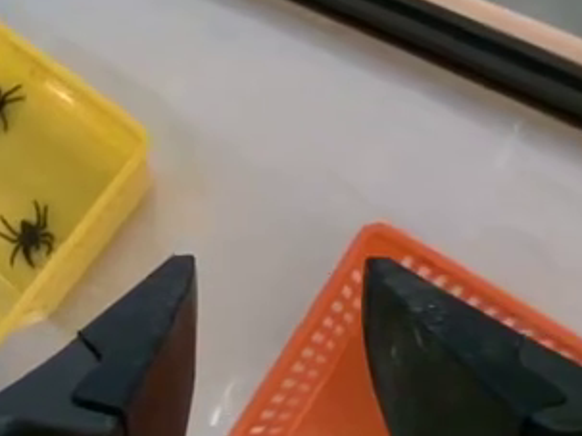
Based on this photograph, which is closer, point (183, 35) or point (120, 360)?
point (120, 360)

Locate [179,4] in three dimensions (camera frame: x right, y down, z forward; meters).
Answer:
(-0.061, -0.117, 0.337)

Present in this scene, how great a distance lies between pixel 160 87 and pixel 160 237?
8.1cm

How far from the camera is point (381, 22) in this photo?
0.314m

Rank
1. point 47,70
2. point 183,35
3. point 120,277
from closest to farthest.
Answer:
point 47,70
point 120,277
point 183,35

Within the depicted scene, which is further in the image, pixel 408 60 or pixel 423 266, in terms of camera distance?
pixel 408 60

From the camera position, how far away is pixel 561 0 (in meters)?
1.188

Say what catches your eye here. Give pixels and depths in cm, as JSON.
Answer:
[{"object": "orange basket", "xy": [340, 425], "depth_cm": 27.6}]

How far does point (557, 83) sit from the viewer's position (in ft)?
0.972

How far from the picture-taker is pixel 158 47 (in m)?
0.332

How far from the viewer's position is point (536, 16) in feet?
3.893

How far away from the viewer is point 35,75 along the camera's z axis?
1.010 ft

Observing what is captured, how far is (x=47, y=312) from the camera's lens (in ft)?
0.938

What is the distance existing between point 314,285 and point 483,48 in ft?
0.451

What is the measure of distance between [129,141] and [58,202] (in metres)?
0.061

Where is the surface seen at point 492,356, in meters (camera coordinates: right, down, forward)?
(0.023, 0.016, 0.075)

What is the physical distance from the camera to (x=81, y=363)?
0.223 ft

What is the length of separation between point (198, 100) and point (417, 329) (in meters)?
0.256
